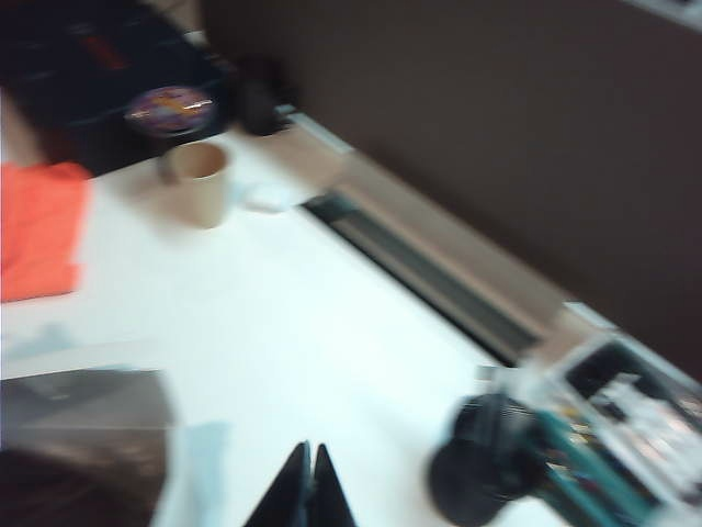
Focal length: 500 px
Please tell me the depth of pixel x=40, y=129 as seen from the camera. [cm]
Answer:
63.6 cm.
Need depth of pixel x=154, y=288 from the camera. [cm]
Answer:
59.1 cm.
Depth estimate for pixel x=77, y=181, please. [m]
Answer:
0.673 m.
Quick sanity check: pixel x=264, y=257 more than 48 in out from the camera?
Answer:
No.
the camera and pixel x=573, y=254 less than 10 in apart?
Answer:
No.
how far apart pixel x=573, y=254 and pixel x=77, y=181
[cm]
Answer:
64.1 cm.
